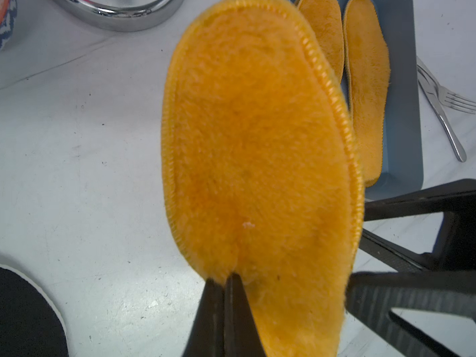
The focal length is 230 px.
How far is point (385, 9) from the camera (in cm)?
29.8
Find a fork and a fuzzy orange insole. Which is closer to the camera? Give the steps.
Fork: at (451, 99), depth ≈ 37.0 cm
Fuzzy orange insole: at (263, 182), depth ≈ 9.2 cm
Comparison: 9.2 < 37.0
Answer: fuzzy orange insole
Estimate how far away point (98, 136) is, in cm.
21.1
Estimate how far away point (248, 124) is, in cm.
8.6
